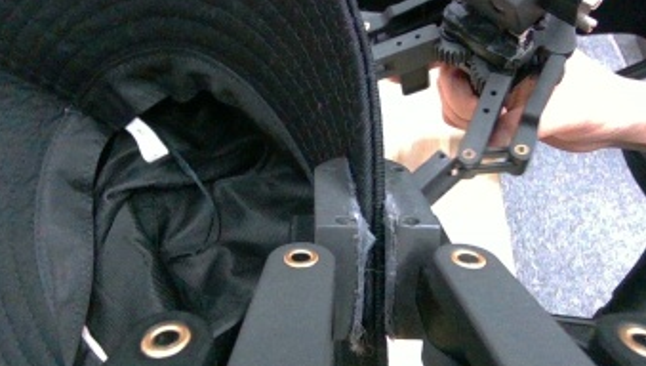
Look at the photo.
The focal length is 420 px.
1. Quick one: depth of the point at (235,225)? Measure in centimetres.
The point at (235,225) sits about 26.5 centimeters away.
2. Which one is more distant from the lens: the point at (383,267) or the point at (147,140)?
The point at (147,140) lies farther out.
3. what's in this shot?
A gripper is pinching the edge of a black fabric hat, with another black gripper mechanism and a hand behind it.
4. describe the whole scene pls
The two jaws of a black gripper are closed on the stitched brim of a black hat, with the hat's inside lining facing the camera. Behind it, a person's hand is at another black linkage mechanism with gear teeth. A pale wooden-looking surface and a speckled grey-blue floor show in the background.
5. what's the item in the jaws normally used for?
Wearing on the head
